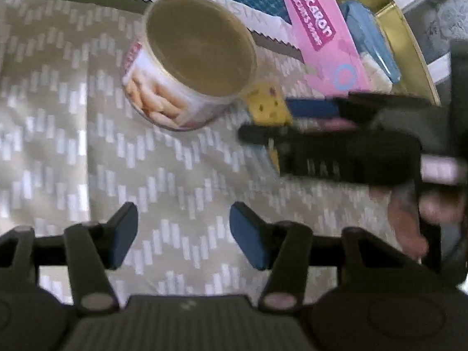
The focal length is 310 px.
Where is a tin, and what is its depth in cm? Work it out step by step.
Position in the image: (191, 61)
Edge pixels: (135, 40), (246, 91)
Apparent size = √((246 − 135)² + (91 − 40)²) = 122 px
Physical size ≈ 7.5 cm
Distance from the camera = focal length × physical size / apparent size = 310 × 7.5 / 122 = 19.1 cm
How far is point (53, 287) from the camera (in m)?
0.14
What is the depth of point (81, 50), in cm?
20.5
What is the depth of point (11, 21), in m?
0.18
